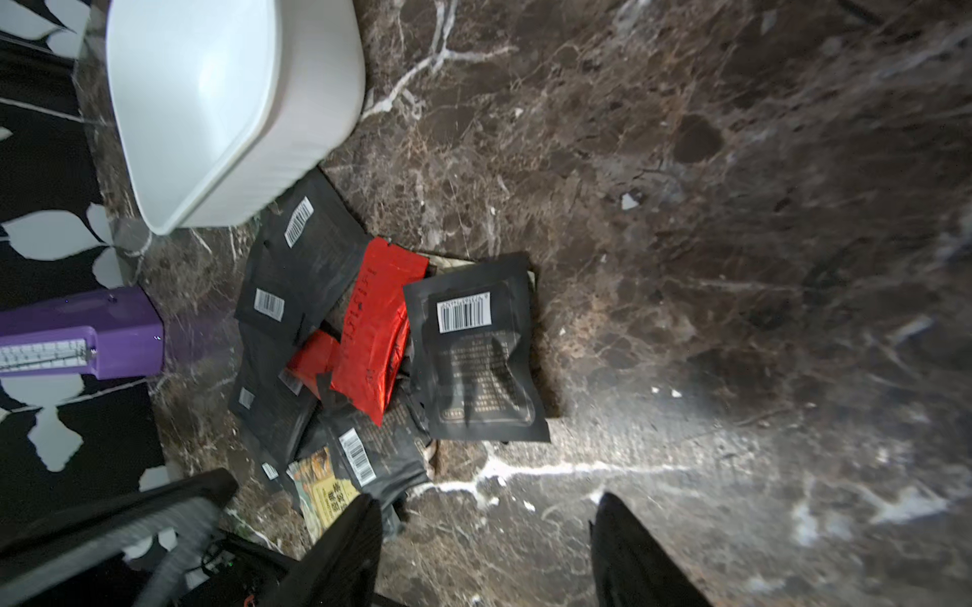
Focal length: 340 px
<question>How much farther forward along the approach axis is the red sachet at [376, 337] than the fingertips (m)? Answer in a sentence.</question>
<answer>The forward distance from the fingertips along the gripper's axis to the red sachet at [376, 337] is 0.123 m.</answer>
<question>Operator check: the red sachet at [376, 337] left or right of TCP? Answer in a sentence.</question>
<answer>Relative to my fingers, the red sachet at [376, 337] is on my left.</answer>
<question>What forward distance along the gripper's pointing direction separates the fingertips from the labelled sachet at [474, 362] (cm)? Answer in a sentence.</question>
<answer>Only counting the approach direction, the labelled sachet at [474, 362] is forward of the fingertip plane by 9.2 cm.</answer>
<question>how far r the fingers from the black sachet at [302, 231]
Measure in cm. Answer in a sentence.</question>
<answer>The gap from the gripper tips to the black sachet at [302, 231] is around 23.3 cm.</answer>
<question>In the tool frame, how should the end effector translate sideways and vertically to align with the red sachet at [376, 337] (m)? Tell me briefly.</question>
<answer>It's 0.068 m left and 0.023 m down.</answer>
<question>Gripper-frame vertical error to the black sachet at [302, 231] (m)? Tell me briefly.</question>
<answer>Shift 0.024 m up.</answer>
